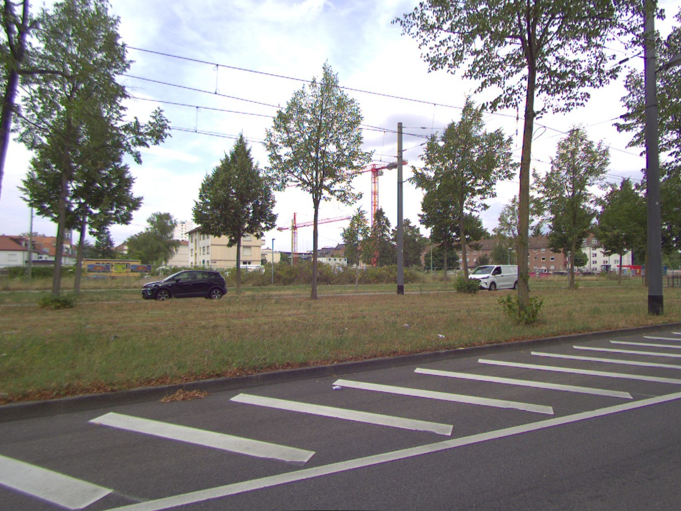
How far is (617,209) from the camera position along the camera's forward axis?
109 feet

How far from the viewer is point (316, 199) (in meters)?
19.3

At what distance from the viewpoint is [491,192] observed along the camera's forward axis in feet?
82.7

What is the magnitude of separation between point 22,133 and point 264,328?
13.8 meters

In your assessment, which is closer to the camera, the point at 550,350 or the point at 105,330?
the point at 550,350

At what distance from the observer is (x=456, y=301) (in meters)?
15.6

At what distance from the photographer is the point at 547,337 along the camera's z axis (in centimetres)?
790

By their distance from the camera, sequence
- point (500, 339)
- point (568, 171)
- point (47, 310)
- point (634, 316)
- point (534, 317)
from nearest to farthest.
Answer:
point (500, 339), point (534, 317), point (634, 316), point (47, 310), point (568, 171)

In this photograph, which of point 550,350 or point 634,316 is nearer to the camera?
point 550,350

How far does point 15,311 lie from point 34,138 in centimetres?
694

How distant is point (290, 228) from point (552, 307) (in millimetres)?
51652

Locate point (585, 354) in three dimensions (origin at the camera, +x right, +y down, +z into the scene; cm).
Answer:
(396, 154, 681)

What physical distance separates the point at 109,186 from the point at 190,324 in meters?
21.3

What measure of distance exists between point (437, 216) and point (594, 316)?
28.8 metres

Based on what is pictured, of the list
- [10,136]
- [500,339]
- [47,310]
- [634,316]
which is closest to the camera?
[500,339]

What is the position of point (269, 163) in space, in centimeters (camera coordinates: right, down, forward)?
(-307, -379, 1800)

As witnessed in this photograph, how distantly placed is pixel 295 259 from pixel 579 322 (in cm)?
3672

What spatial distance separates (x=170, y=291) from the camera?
20767mm

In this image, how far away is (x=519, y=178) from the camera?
382 inches

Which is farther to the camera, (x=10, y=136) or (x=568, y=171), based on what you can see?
(x=568, y=171)

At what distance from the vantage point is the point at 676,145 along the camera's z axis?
13923 millimetres

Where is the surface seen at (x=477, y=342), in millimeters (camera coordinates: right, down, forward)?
(2326, 1415, 7125)

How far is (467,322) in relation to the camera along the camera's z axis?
32.5 feet
